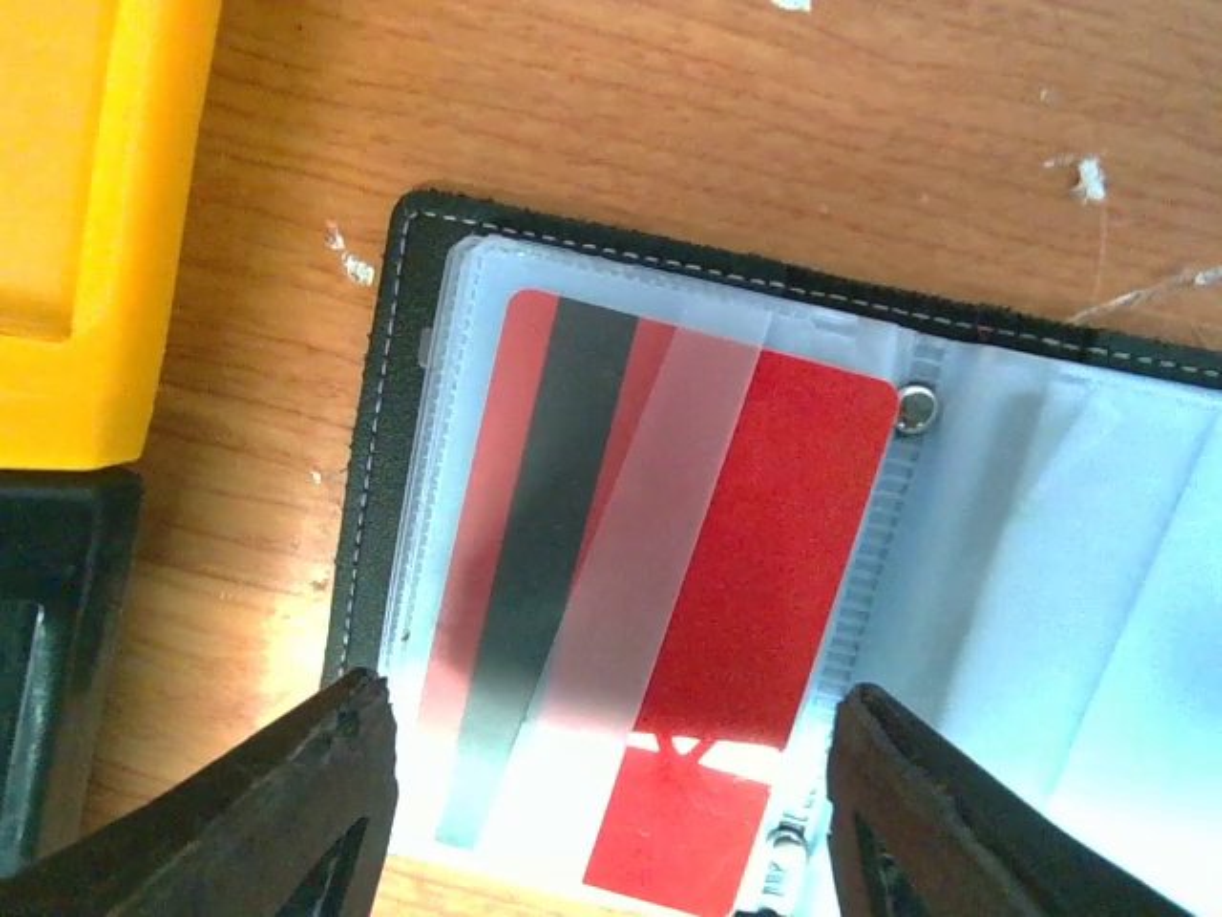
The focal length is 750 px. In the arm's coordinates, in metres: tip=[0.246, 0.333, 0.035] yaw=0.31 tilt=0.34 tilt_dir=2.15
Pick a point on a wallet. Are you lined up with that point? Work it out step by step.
Wallet: at (680, 491)
Where the gripper would land: (630, 665)
Offset right in the picture ≈ 0.007 m
Offset up in the picture ≈ 0.026 m
Picture right, in the arm's axes = (cos(yaw), sin(yaw)) = (cos(0.31), sin(0.31)) = (0.952, 0.305)
Picture up, in the arm's axes = (-sin(yaw), cos(yaw)) = (-0.305, 0.952)
Move = offset right * picture right + offset up * picture up = 0.007 * (0.952, 0.305) + 0.026 * (-0.305, 0.952) = (-0.001, 0.027) m
New position = tip + move = (0.246, 0.333) + (-0.001, 0.027) = (0.245, 0.360) m
Length of the move = sqrt((-0.001)^2 + 0.027^2) = 0.027 m
Lined up (within 0.02 m)? 0.027 >= 0.02, so no
